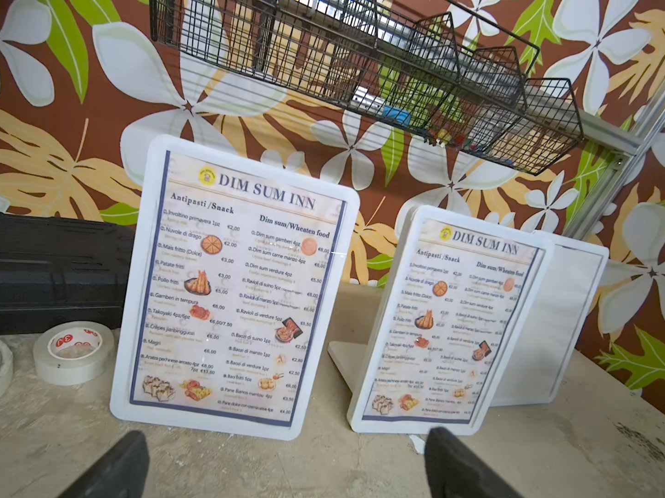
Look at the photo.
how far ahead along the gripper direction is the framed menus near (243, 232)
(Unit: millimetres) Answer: 174 mm.
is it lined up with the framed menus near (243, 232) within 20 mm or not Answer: Nope.
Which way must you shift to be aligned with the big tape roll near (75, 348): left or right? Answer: Left.
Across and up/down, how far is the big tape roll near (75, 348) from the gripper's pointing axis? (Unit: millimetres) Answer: 212 mm to the left, then 114 mm down.
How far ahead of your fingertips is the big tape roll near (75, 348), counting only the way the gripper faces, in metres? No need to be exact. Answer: 0.18 m.
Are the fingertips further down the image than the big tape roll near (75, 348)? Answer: Yep.
